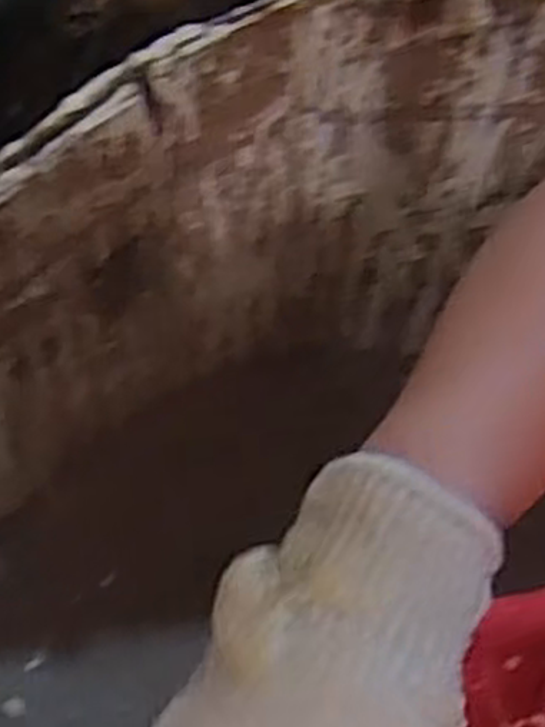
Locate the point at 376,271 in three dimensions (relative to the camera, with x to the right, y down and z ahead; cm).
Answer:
(13.6, -12.1, 142.2)

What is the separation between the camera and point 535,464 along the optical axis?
35.0 centimetres

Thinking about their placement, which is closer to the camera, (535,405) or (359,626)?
(359,626)

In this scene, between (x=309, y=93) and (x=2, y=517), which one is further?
(x=2, y=517)

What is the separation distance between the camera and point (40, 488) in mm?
1486

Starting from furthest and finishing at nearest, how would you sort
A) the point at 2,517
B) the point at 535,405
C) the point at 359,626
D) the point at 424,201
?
the point at 2,517 → the point at 424,201 → the point at 535,405 → the point at 359,626

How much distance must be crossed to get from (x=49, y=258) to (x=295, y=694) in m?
0.790

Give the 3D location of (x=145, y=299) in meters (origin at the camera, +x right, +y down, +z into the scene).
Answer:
(-0.151, -0.076, 1.286)

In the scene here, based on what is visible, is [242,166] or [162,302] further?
[162,302]

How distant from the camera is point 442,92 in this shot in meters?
1.083

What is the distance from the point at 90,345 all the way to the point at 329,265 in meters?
0.355

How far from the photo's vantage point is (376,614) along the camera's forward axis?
287 mm

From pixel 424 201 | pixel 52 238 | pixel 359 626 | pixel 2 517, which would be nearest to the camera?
pixel 359 626

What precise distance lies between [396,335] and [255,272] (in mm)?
282

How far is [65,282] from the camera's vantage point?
1.085 meters

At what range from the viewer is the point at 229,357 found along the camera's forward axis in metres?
1.551

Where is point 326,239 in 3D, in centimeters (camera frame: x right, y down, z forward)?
(7.0, -16.0, 140.1)

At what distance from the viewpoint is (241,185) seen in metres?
1.169

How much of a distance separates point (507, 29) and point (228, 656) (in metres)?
0.832

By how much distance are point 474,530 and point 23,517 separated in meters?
1.258

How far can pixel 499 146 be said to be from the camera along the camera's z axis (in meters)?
1.173

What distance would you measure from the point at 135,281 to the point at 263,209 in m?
0.169

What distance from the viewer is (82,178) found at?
37.20 inches
